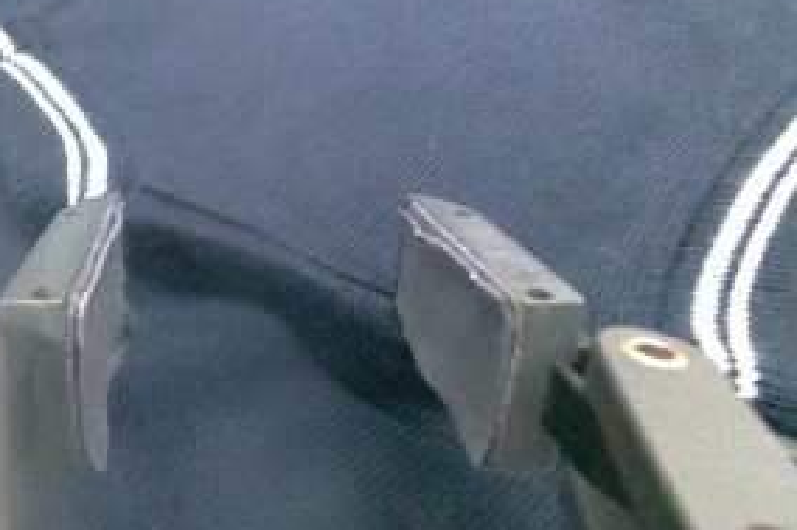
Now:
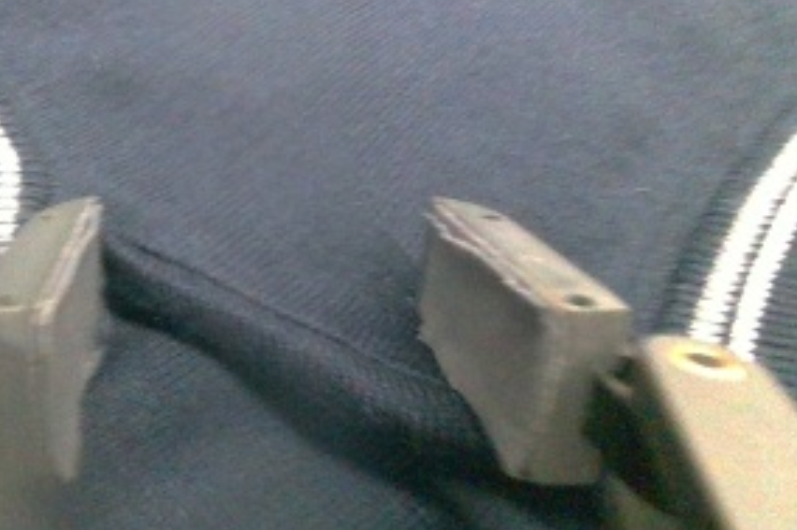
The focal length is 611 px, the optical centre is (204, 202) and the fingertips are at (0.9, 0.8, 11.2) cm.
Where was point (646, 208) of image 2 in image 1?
[660, 185]
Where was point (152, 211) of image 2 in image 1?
[224, 188]
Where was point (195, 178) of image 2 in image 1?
[257, 162]
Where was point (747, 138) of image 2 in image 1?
[753, 120]
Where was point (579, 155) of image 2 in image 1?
[595, 141]
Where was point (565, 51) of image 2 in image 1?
[582, 52]
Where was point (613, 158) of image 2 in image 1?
[628, 142]
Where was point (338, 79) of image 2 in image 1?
[376, 84]
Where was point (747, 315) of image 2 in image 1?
[748, 268]
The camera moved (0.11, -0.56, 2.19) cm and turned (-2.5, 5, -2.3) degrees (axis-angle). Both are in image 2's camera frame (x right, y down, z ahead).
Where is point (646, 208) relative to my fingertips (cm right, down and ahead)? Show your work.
In image 1: (660, 185)
Lens distortion: small
With the camera's turn undone = (660, 185) rotated by (2.5, -5, 2.3) degrees = (583, 176)
Parallax in x = 583 - 646 = -63 px
Pixels from centre = 583 - 204 = 379 px
Depth = (focal length * move right - pixels from centre * move ahead) / parallax = (611 * 0.11 - 379 * 2.19) / (-63) = (67.21 - 830.01) / (-63) = -762.8 / (-63) = 12.1 cm
Right of the camera = (x - centre x) * depth / focal length = (646 - 204) * 12.1 / 611 = 8.8 cm
Down from the camera = (y - centre y) * depth / focal length = (208 - 202) * 12.1 / 611 = 0.1 cm
From the fingertips = (right, down, depth) - fingertips = (8.8, 0.1, 12.1) - (0.9, 0.8, 11.2) = (7.9, -0.7, 0.9) cm
Would the fingertips close on that exact spot? no
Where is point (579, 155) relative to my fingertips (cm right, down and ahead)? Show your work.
In image 1: (595, 141)
Lens distortion: small
With the camera's turn undone = (595, 141) rotated by (2.5, -5, 2.3) degrees = (528, 132)
Parallax in x = 528 - 579 = -51 px
Pixels from centre = 528 - 204 = 324 px
Depth = (focal length * move right - pixels from centre * move ahead) / parallax = (611 * 0.11 - 324 * 2.19) / (-51) = (67.21 - 709.56) / (-51) = -642.35 / (-51) = 12.6 cm
Right of the camera = (x - centre x) * depth / focal length = (579 - 204) * 12.6 / 611 = 7.7 cm
Down from the camera = (y - centre y) * depth / focal length = (155 - 202) * 12.6 / 611 = -1.0 cm
From the fingertips = (right, down, depth) - fingertips = (7.7, -1.0, 12.6) - (0.9, 0.8, 11.2) = (6.8, -1.8, 1.4) cm
Would the fingertips close on that exact spot? no
